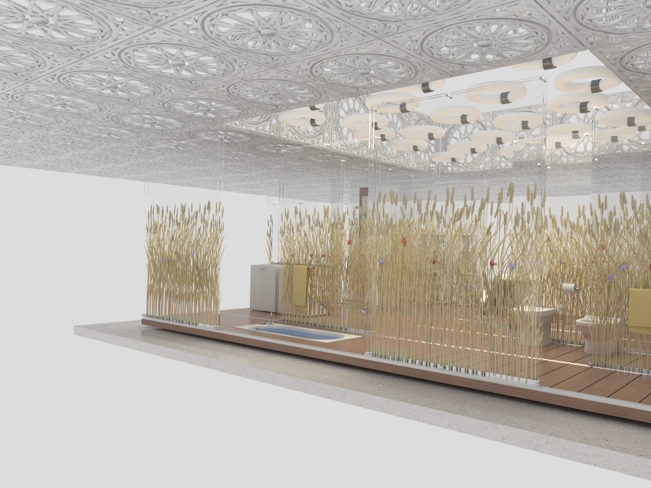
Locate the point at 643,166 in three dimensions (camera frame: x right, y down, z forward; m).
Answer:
(3.00, -0.74, 5.33)

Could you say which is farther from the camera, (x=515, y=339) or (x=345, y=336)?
(x=345, y=336)

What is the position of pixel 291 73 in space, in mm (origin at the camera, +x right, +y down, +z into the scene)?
(-327, -1640, 5416)

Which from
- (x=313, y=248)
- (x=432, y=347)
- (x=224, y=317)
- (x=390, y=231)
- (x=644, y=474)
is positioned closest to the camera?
(x=644, y=474)

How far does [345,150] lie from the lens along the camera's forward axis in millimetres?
7713

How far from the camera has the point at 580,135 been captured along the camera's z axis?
6897 millimetres

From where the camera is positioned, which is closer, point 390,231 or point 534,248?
point 534,248

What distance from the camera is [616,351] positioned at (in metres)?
5.45

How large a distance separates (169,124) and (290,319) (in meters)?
3.27

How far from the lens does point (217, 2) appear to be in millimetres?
3875

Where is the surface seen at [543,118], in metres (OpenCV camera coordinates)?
(1.85, -1.06, 4.78)

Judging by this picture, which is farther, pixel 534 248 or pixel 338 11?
pixel 534 248

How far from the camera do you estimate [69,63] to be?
526 cm

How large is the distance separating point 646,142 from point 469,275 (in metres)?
2.13

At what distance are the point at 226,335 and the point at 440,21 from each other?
190 inches

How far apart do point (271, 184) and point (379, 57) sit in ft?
19.0

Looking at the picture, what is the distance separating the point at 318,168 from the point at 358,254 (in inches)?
56.2

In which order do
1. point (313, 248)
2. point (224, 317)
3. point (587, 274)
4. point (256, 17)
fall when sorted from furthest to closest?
point (224, 317)
point (313, 248)
point (587, 274)
point (256, 17)

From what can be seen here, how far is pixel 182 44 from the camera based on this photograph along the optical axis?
4.71m

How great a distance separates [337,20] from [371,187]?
206cm

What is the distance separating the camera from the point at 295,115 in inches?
319

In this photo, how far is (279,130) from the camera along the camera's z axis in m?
8.73

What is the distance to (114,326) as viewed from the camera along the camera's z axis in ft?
28.5
